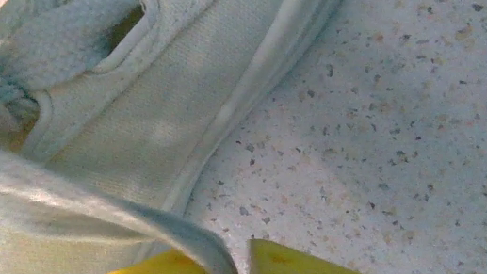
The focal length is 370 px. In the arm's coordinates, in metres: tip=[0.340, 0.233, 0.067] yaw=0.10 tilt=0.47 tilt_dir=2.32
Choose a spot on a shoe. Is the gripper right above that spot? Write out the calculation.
Shoe: at (164, 8)
Spot straight below the gripper: (272, 195)
Offset right in the image ≈ -0.015 m
Offset up in the image ≈ 0.062 m
Image right, in the arm's axes = (cos(yaw), sin(yaw)) = (cos(0.10), sin(0.10)) = (0.995, 0.100)
Image up, in the arm's axes = (-sin(yaw), cos(yaw)) = (-0.100, 0.995)
Move = offset right * image right + offset up * image up = -0.015 * (0.995, 0.100) + 0.062 * (-0.100, 0.995) = (-0.021, 0.060) m
New position = tip + move = (0.340, 0.233) + (-0.021, 0.060) = (0.319, 0.293) m
Length of the move = sqrt((-0.021)^2 + 0.060^2) = 0.064 m
Lined up (within 0.02 m)? 0.064 >= 0.02, so no
